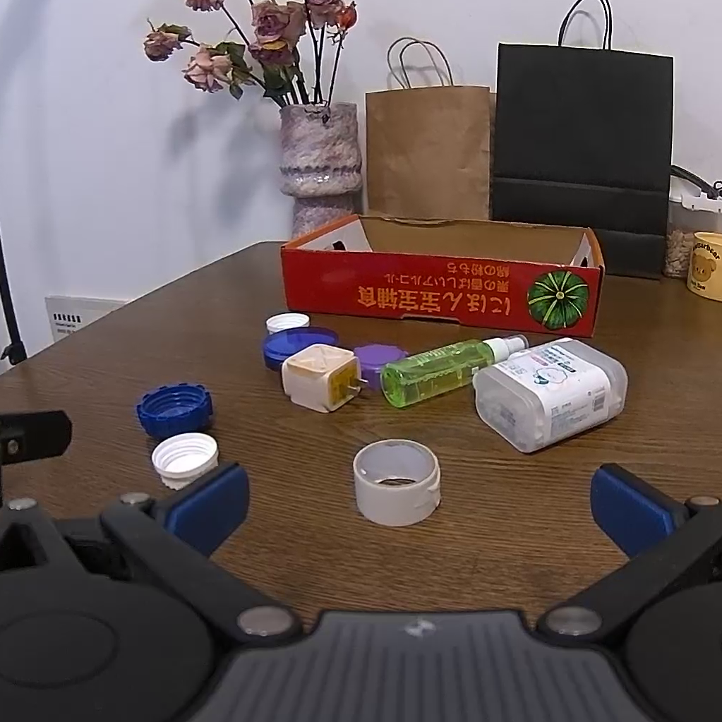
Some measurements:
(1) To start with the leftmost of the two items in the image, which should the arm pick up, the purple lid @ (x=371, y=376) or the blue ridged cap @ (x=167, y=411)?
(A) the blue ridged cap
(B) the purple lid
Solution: (A) the blue ridged cap
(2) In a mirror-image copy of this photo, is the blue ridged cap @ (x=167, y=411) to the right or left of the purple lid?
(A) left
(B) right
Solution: (B) right
